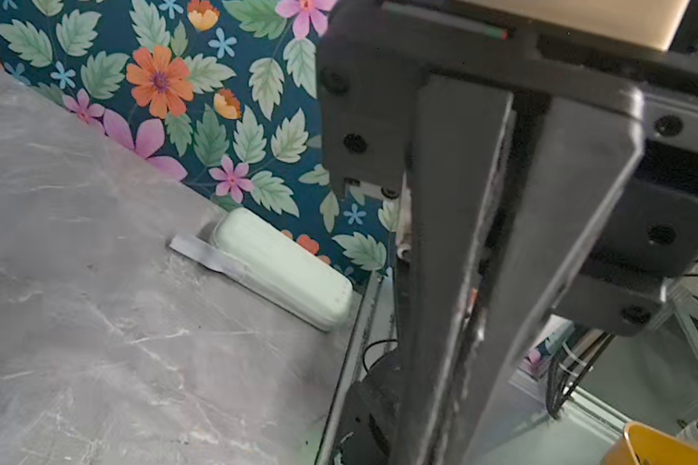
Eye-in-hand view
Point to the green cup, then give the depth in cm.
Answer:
No green cup in view.
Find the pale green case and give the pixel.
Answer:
(284, 266)
